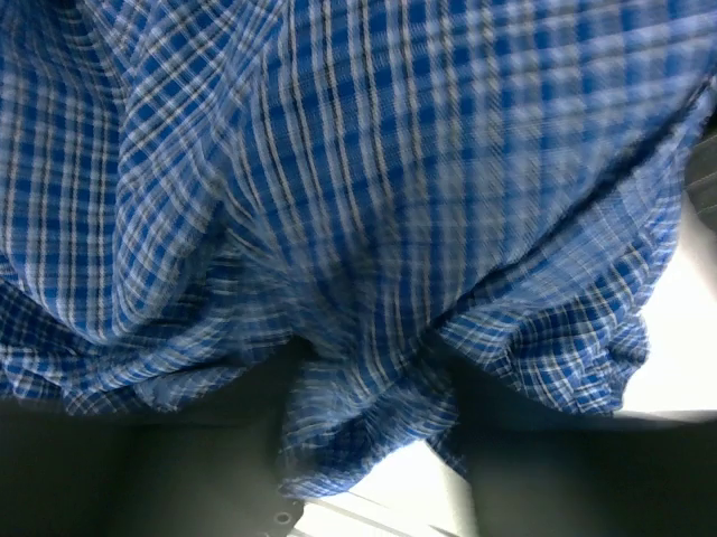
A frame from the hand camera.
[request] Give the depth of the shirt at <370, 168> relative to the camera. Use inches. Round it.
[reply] Its depth is about 4 inches.
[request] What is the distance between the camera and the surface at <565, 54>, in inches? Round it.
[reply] It's 3 inches away.
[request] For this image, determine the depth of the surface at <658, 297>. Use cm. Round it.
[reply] 23 centimetres from the camera.
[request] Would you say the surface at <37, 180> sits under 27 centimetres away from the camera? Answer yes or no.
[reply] yes
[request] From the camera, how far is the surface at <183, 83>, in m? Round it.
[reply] Somewhere near 0.11 metres.
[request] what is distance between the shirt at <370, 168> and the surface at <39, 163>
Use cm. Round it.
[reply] approx 9 centimetres
